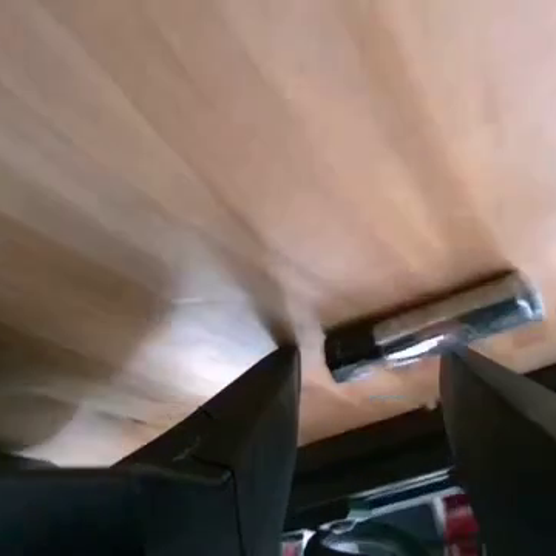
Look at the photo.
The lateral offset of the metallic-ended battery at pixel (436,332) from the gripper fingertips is 1.1 cm to the right.
